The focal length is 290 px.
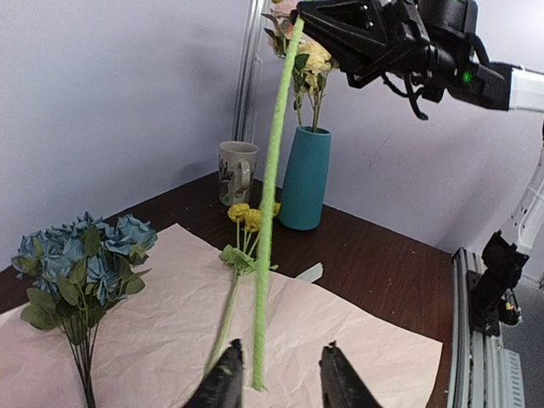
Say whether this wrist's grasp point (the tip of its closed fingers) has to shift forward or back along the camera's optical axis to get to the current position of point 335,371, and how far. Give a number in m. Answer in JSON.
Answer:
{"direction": "back", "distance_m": 0.021}

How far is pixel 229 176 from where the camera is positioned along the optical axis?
623mm

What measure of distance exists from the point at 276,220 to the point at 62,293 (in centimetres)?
45.8

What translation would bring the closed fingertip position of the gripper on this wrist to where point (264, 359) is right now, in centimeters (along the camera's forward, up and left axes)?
(23.3, -13.2, 2.0)

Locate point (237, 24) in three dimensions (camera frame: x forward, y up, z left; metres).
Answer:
(0.672, 0.525, 0.118)

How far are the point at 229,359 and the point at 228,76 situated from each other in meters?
0.80

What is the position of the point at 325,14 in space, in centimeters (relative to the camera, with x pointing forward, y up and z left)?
(19.8, 16.7, -3.8)

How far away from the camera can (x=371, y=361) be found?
0.33 metres

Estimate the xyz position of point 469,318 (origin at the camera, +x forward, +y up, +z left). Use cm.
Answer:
(42.8, -19.7, -35.4)

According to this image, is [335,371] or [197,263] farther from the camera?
[197,263]

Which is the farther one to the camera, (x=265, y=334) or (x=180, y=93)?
(x=180, y=93)

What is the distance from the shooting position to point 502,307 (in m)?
0.46

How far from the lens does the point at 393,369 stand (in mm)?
316

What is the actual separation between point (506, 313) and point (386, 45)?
0.58m

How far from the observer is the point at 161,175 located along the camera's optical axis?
66.2cm

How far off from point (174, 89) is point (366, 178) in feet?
1.75

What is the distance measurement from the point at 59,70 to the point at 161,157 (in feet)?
1.08

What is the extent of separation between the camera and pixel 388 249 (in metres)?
0.61

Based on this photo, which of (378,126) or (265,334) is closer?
(265,334)

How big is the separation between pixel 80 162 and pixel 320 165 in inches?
18.69

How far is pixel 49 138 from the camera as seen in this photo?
37.6 centimetres

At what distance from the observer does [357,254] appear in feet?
1.89

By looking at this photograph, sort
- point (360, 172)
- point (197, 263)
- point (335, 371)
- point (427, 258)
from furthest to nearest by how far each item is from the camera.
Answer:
1. point (360, 172)
2. point (427, 258)
3. point (197, 263)
4. point (335, 371)

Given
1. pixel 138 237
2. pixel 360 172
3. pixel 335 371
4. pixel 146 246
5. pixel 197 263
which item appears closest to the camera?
pixel 335 371

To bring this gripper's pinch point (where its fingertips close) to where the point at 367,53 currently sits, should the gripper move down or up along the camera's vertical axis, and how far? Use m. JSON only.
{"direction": "up", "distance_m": 0.187}

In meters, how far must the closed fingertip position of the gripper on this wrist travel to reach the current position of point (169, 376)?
0.27

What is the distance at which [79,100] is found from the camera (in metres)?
0.40
